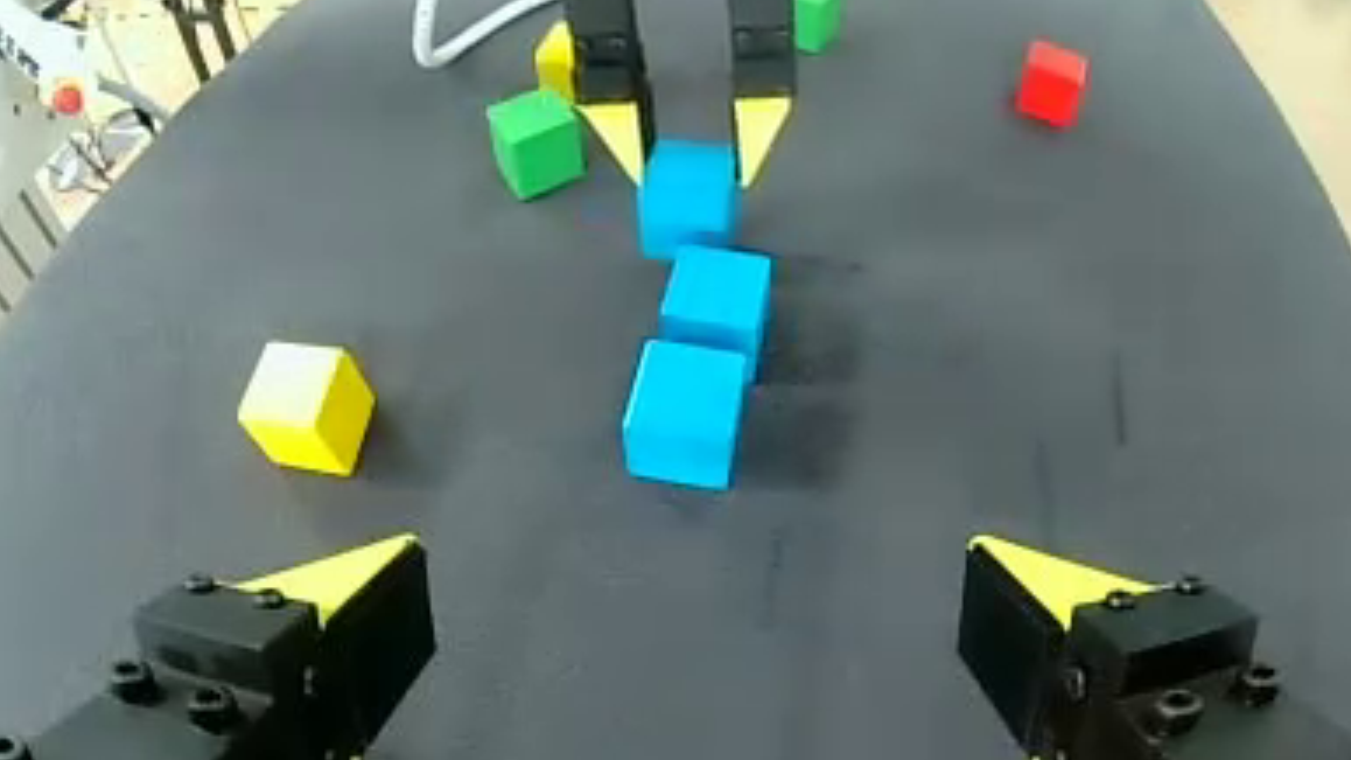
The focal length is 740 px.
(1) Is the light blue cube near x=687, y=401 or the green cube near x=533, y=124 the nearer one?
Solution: light blue cube
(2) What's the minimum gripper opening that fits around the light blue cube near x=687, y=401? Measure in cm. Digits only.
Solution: 3.0
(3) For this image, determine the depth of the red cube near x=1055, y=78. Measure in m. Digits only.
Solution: 0.329
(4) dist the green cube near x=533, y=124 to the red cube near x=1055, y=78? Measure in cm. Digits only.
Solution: 24.7
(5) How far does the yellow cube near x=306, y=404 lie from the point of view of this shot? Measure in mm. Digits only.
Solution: 191
